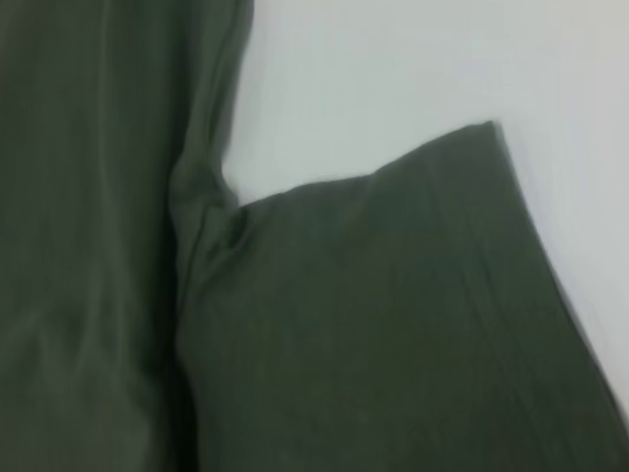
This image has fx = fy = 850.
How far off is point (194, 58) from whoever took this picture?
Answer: It's roughly 27.5 centimetres from the lens.
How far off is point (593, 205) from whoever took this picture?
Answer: It's roughly 21.6 centimetres from the lens.
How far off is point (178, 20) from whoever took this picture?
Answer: It's roughly 28.0 centimetres from the lens.
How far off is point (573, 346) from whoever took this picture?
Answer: It's roughly 20.9 centimetres from the lens.
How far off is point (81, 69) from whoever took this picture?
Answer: It's roughly 30.0 centimetres from the lens.
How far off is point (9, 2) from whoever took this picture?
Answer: It's roughly 32.7 centimetres from the lens.
